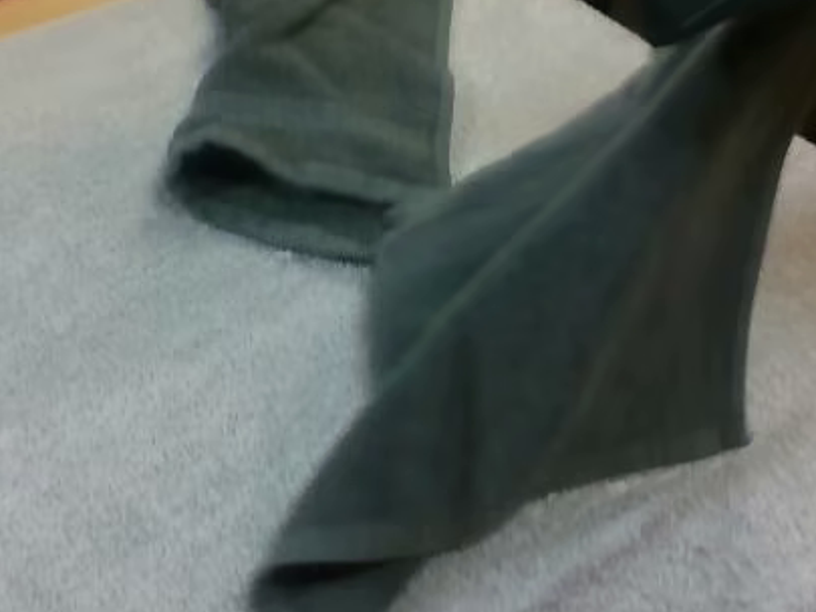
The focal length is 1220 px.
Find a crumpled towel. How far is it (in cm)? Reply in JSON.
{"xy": [321, 81], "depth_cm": 64.6}
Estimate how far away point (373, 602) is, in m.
0.45
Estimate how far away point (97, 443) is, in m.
0.49
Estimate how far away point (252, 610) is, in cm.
44.4
